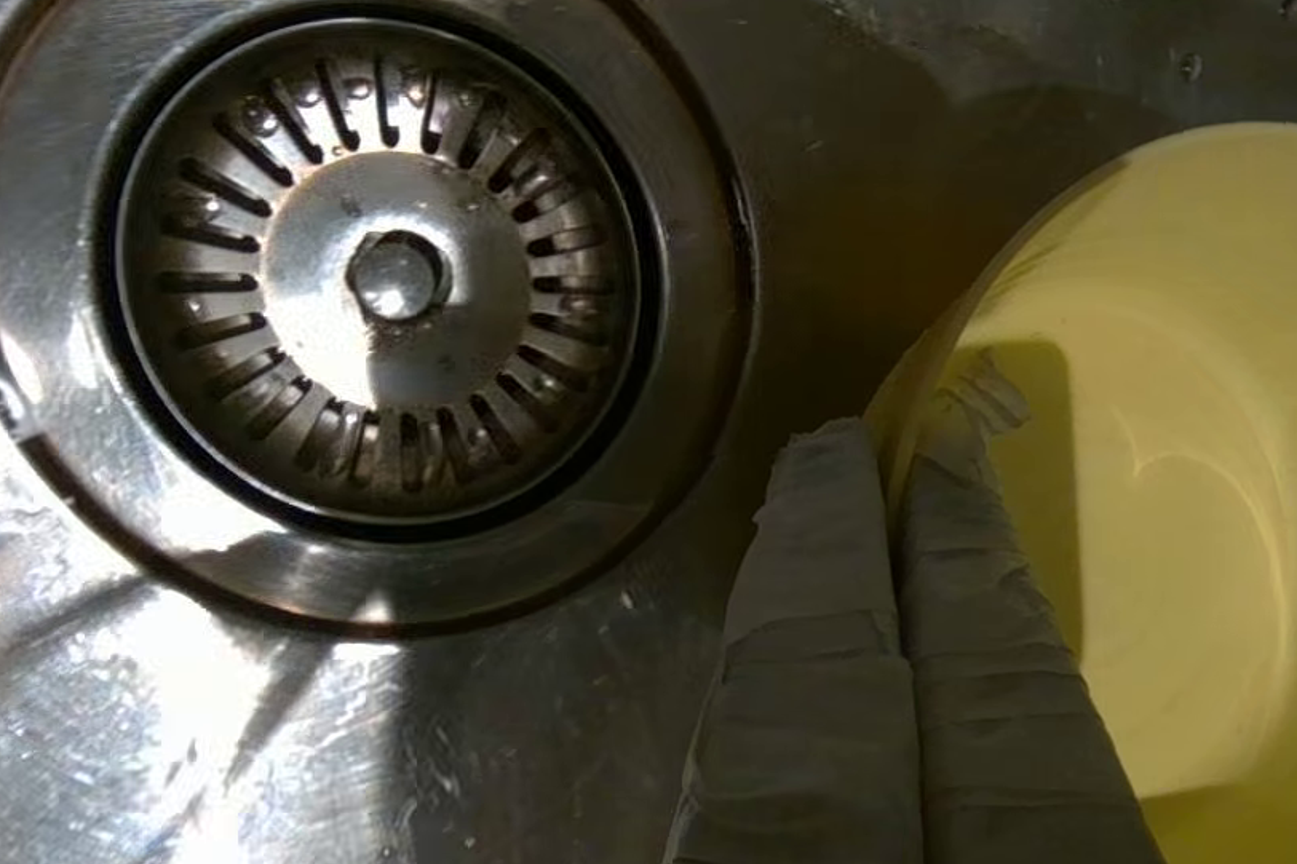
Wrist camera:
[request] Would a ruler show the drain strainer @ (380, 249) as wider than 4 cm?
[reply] Yes
